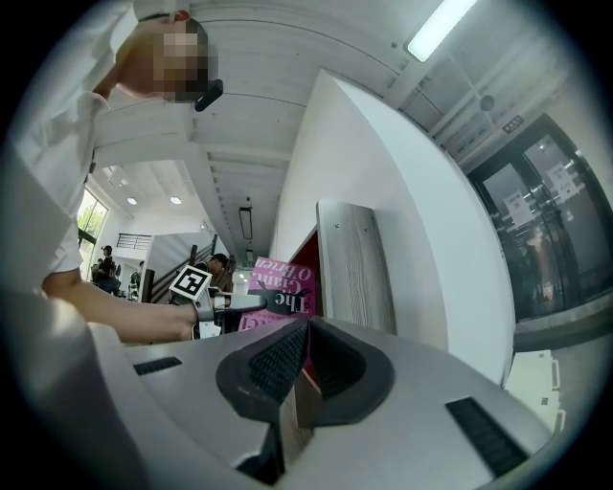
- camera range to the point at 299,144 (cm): 121.8
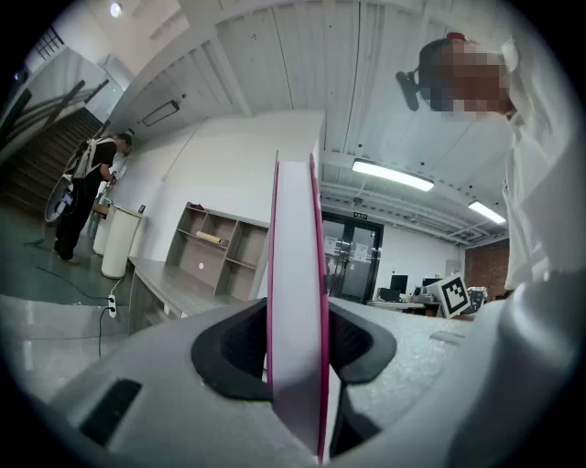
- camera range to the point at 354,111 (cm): 121.3
